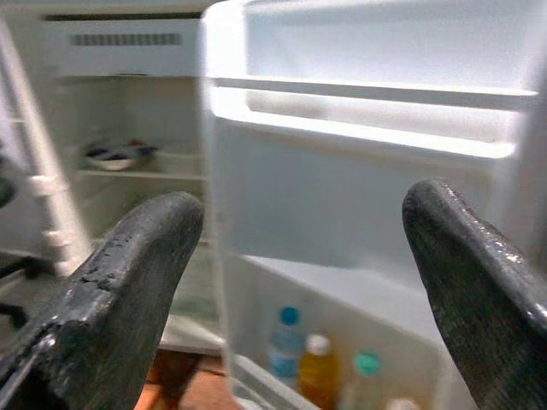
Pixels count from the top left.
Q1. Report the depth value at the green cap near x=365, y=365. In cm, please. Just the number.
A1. 47.8

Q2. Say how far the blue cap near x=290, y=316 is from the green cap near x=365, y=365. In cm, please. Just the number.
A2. 13.4

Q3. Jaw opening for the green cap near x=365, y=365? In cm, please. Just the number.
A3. 3.3

